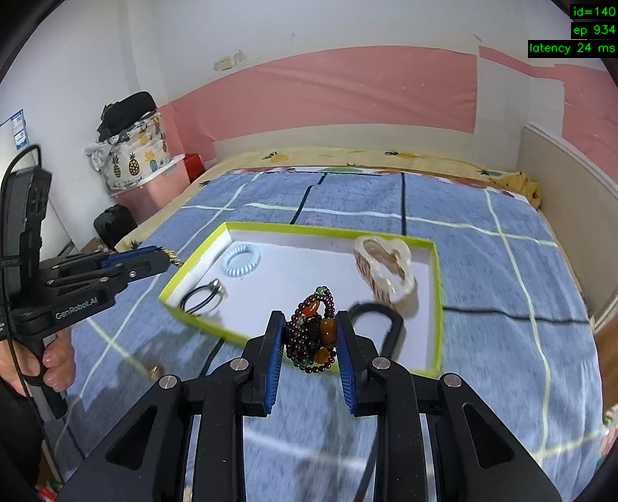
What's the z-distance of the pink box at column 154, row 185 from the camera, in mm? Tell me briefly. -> About 1136 millimeters.
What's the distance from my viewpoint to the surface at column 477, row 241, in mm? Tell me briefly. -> Roughly 270 millimeters from the viewpoint.
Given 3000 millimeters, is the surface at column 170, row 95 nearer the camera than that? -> yes
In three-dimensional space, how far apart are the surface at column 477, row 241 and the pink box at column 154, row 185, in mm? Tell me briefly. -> Close to 1484 millimeters.
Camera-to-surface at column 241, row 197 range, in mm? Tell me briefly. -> Looks like 443 millimeters.
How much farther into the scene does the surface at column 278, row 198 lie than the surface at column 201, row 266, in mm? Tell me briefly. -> By about 115 millimeters.
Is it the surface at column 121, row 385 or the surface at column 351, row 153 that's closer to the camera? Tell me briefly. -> Should be the surface at column 121, row 385.
